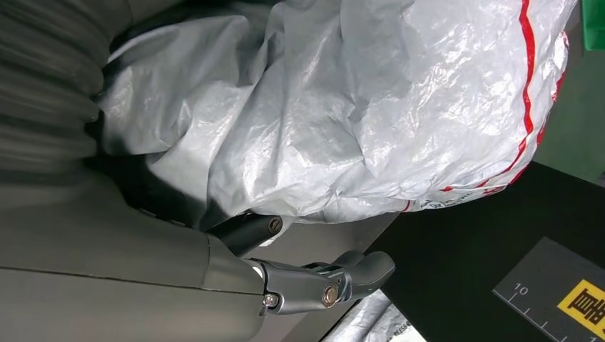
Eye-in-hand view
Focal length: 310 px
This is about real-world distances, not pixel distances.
What's the as-the-crow-flies distance from point [578, 315] to point [588, 211]? 6 cm
Give me the range from the camera to point [588, 211]. 18 cm
Do you think point [392, 301] or point [568, 130] is closer to the camera? point [392, 301]
